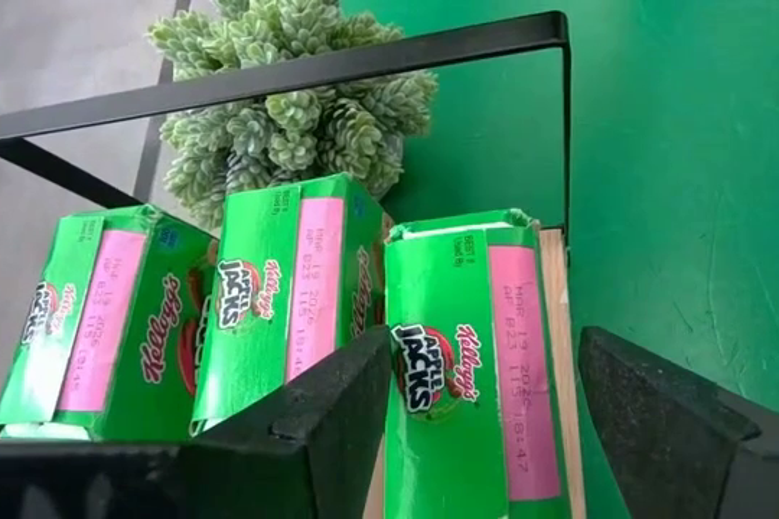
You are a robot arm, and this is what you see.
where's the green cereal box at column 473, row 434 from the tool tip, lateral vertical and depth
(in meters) left 0.004 metres, down 0.010 metres, back 0.019 metres
